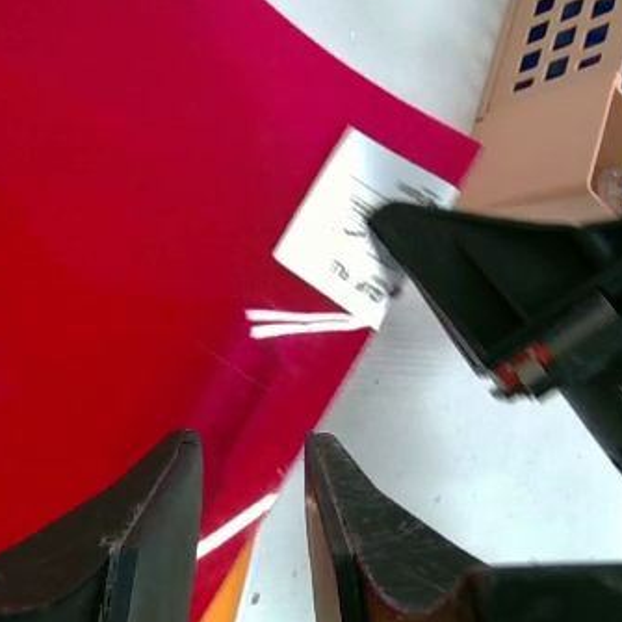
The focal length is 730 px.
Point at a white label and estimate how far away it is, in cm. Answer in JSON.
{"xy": [331, 251], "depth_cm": 30.6}
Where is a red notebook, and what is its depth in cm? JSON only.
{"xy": [4, 151], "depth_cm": 25.6}
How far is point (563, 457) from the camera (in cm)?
48.4
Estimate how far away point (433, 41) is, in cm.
40.7
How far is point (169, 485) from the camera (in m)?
0.110
